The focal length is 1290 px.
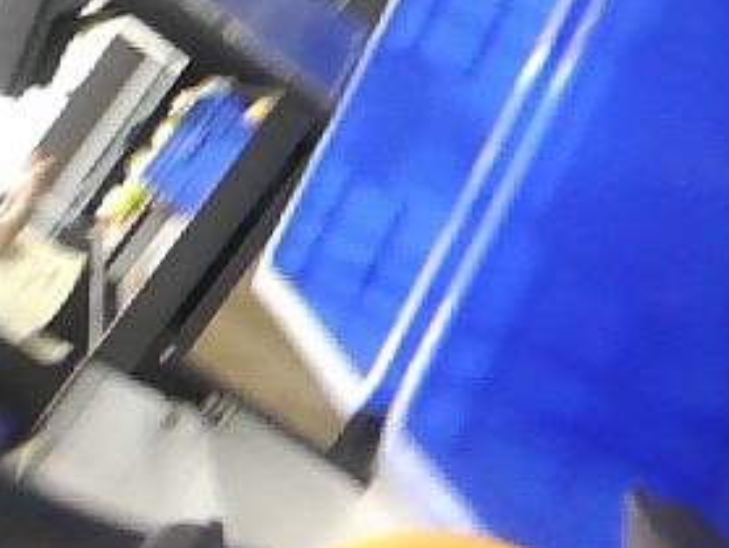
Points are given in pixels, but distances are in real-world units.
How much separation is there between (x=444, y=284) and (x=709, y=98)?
0.15 metres

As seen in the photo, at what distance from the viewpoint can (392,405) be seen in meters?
0.63

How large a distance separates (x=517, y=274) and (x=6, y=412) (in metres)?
0.34

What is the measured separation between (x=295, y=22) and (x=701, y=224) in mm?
527

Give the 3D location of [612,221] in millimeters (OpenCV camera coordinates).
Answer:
(111, -24, 575)

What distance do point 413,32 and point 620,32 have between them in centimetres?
46.3

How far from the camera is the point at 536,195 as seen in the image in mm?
565

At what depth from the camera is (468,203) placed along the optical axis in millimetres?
618

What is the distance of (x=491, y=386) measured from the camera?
0.57 metres

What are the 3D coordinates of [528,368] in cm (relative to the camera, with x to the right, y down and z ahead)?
(7.3, 4.2, 57.6)

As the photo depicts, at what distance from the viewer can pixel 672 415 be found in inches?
23.46

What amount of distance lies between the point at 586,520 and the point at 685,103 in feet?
0.63

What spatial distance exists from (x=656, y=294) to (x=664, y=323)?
14mm

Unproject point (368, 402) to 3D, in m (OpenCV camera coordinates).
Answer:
(0.002, 0.063, 0.635)

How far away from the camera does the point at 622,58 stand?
1.849 feet

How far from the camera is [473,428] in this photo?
0.57m

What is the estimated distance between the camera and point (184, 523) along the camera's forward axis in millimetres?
113

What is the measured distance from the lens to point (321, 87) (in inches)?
41.24
